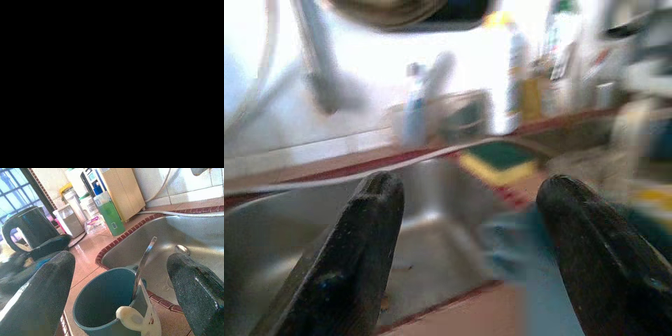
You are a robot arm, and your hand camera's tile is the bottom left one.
Prompt: How far away does pixel (60, 197) sit from the point where this was shot?
1. 1044 mm
2. 1678 mm
Response: 1. 1044 mm

Prompt: Distance to pixel (131, 324) exceeds distance to pixel (49, 317) by how much?
1. 96 mm
2. 151 mm
3. 61 mm
Response: 3. 61 mm

Prompt: Along the viewing direction, how far away is pixel (132, 330)?
1. 79 mm
2. 128 mm
Response: 2. 128 mm

Prompt: Guess how far pixel (180, 290) is from the lens.
1. 57 mm
2. 40 mm
3. 83 mm
Response: 3. 83 mm

